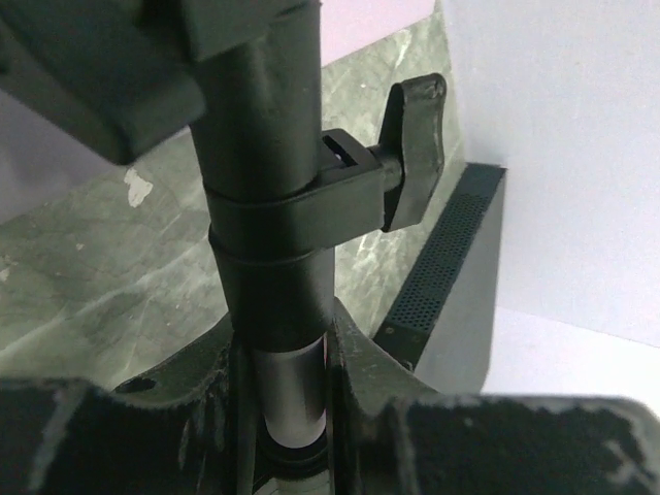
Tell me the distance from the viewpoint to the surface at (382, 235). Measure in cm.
35.2cm

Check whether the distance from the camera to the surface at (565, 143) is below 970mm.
yes

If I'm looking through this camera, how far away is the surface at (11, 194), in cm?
11.7cm

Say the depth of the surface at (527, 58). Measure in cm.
37.7cm

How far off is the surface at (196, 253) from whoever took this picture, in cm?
18.2cm

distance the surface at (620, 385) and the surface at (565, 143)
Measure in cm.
55.6cm

